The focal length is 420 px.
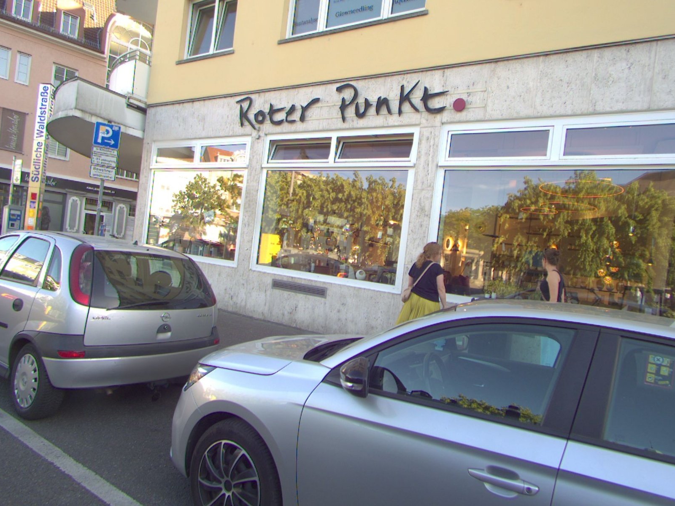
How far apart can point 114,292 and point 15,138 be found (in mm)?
25219

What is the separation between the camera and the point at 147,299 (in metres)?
3.99

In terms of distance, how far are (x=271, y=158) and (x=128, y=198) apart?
21.3m

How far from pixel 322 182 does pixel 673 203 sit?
1061 cm

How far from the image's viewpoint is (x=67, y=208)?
959 inches

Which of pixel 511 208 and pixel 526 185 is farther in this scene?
pixel 511 208

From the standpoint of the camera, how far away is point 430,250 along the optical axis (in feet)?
18.6

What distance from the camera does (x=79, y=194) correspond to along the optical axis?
971 inches

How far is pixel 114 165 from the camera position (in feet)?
25.4

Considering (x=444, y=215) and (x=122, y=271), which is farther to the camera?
(x=444, y=215)

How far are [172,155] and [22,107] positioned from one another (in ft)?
60.5

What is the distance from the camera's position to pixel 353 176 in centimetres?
754

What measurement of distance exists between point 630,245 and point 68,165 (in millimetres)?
27936

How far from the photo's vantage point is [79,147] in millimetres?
12934

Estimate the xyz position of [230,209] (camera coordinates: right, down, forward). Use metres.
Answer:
(-4.06, -1.60, 16.10)

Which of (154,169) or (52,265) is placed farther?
(154,169)

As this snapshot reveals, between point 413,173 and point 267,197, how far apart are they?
10.4 feet

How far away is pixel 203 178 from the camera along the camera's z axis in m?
11.6

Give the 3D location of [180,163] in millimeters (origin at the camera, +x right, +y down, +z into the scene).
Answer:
(-4066, -2219, 10987)

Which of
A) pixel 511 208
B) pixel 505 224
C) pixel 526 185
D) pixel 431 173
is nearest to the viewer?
pixel 431 173

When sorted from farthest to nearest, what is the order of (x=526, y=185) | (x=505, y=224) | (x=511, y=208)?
(x=505, y=224) > (x=511, y=208) > (x=526, y=185)

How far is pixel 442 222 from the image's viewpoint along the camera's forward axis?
21.5ft

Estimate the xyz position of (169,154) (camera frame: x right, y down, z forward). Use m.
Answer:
(-4.19, -2.37, 10.61)
